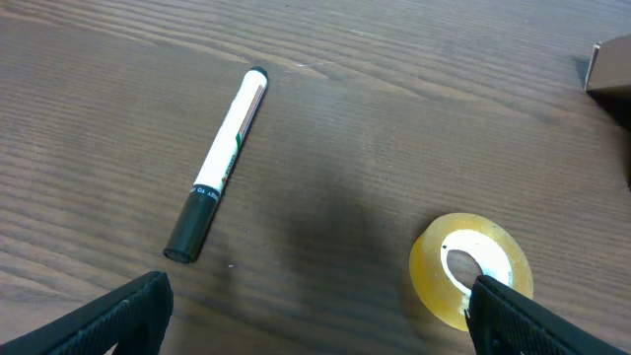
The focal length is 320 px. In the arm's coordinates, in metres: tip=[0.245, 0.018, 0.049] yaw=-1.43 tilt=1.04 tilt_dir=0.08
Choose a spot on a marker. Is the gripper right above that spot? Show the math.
Marker: at (182, 249)
Going straight down, the gripper lands at: (301, 326)
Error right in the picture ≈ -0.059 m
Error up in the picture ≈ 0.032 m
Picture right, in the arm's axes = (cos(yaw), sin(yaw)) = (cos(-1.43), sin(-1.43)) = (0.140, -0.990)
Picture up, in the arm's axes = (-sin(yaw), cos(yaw)) = (0.990, 0.140)
Move = error right · picture right + error up · picture up = -0.059 · (0.140, -0.990) + 0.032 · (0.990, 0.140) = (0.023, 0.063) m
Goal = tip + move = (0.245, 0.018) + (0.023, 0.063) = (0.268, 0.081) m
Length of the move = √(0.023² + 0.063²) = 0.067 m
Lined up (within 0.02 m)? 0.067 ≥ 0.02, so no
